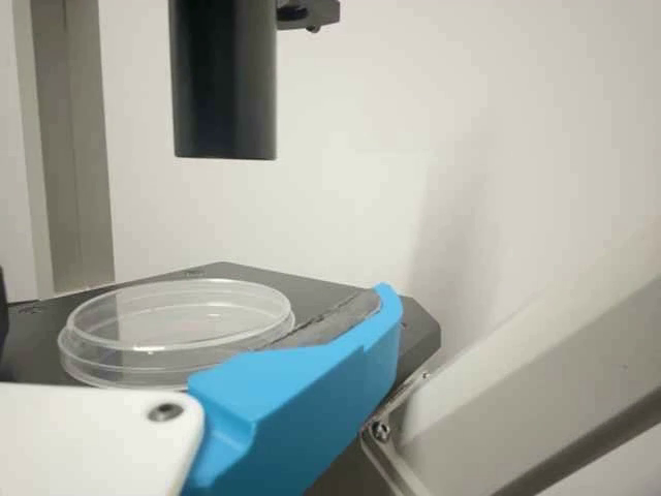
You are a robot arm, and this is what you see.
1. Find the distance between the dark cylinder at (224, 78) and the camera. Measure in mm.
182 millimeters
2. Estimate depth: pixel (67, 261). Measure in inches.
10.4 inches
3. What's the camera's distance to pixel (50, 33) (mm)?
247 millimeters
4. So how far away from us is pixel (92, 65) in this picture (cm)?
26.9 centimeters
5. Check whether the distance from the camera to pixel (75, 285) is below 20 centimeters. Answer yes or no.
no
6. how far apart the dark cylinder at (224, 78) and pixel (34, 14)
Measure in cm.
13.9 centimeters
